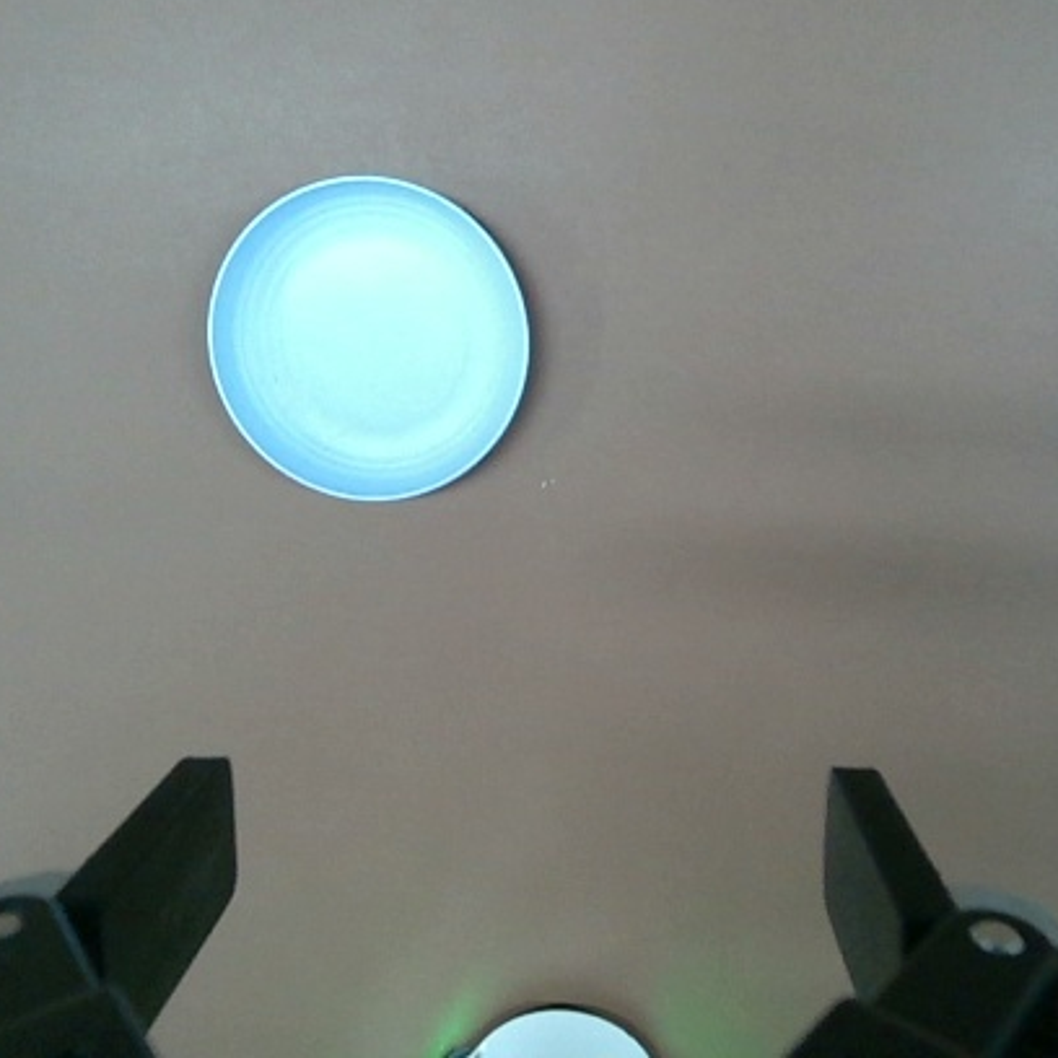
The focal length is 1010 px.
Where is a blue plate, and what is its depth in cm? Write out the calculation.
Location: (369, 320)
Edges: (368, 177), (368, 499)
Apparent span = 499 − 177 = 322 px
True span ≈ 19.7 cm
Depth = focal length × true span ÷ apparent span = 1010 × 19.7 ÷ 322 = 61.8 cm
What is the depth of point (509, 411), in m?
0.62
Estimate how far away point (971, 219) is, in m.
0.61
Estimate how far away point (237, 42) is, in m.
0.61
